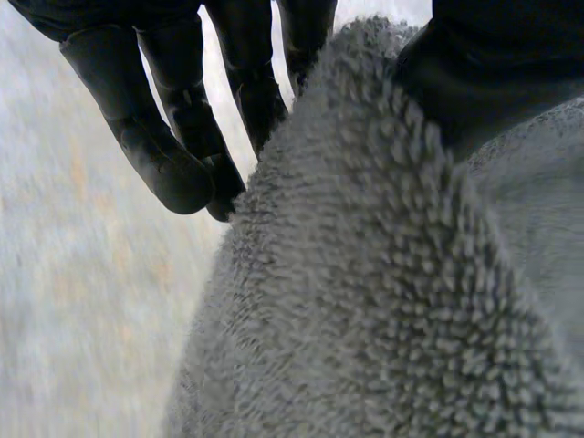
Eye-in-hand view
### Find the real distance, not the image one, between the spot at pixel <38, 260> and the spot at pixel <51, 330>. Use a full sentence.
A straight line from the spot at pixel <38, 260> to the spot at pixel <51, 330> would be 10.8cm long.

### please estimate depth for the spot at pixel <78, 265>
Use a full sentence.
The depth of the spot at pixel <78, 265> is 55.1cm.

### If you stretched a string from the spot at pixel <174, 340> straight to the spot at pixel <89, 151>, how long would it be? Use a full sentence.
The distance of the spot at pixel <174, 340> from the spot at pixel <89, 151> is about 34.5cm.

